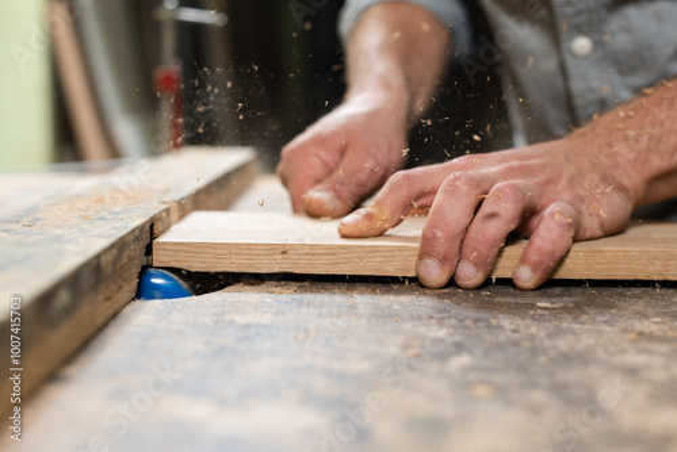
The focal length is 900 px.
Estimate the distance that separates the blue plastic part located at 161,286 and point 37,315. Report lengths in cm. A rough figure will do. about 13 centimeters
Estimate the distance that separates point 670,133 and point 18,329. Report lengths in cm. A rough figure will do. about 47 centimeters
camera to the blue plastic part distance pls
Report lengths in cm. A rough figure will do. about 55 centimeters
